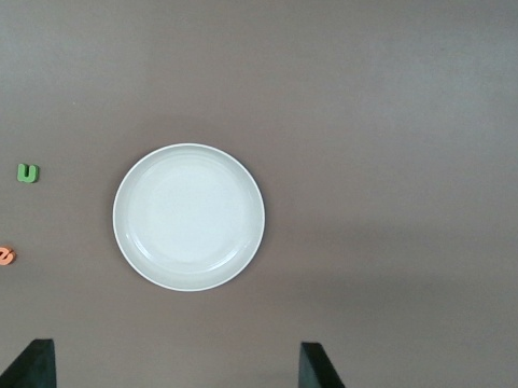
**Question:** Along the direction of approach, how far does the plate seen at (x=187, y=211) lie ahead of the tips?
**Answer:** about 0.402 m

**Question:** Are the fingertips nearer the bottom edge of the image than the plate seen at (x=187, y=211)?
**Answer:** yes

